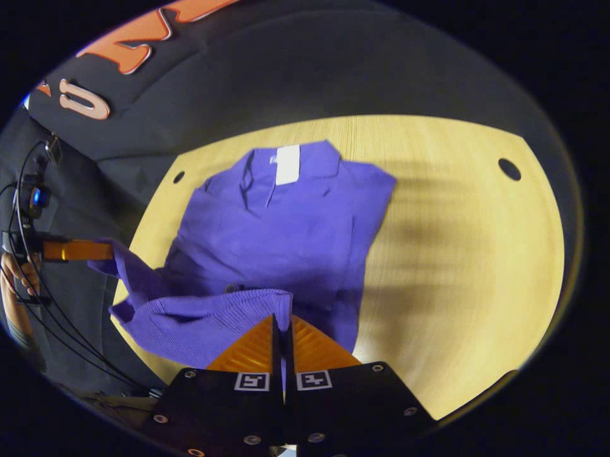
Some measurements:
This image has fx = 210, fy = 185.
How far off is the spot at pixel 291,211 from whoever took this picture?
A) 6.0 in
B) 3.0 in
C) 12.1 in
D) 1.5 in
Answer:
C
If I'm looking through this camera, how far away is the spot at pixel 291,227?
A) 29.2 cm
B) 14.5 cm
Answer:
A
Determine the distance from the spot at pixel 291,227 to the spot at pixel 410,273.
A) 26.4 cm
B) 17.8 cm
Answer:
B
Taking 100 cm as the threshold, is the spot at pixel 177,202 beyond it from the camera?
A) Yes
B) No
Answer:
B
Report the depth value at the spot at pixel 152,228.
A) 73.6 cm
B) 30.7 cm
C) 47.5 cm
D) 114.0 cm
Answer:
C
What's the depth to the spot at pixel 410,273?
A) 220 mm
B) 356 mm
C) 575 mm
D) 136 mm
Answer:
A
